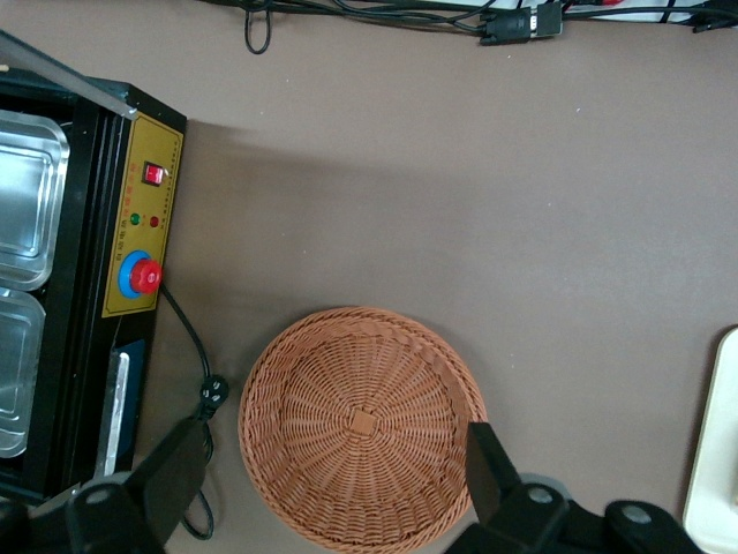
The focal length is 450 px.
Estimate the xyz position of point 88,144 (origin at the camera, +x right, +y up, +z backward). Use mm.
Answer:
(-289, 141, -452)

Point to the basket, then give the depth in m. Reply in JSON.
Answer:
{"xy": [361, 421], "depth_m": 0.546}

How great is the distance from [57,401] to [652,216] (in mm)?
687

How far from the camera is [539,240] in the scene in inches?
20.67

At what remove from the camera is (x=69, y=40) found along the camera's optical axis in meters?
0.601

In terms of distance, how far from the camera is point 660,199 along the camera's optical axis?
0.503m

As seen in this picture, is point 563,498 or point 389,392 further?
point 389,392

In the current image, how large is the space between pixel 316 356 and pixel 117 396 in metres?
0.229

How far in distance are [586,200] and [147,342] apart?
0.574 m

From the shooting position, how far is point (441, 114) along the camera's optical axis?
1.755 ft

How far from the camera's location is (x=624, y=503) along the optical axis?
99mm

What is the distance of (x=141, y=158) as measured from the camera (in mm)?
494

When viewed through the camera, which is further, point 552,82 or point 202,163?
point 202,163

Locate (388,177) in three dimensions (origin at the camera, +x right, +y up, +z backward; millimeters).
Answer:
(19, 130, -547)

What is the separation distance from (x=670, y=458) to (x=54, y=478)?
0.695m

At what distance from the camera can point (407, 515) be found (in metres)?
0.532

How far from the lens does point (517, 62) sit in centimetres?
51.9
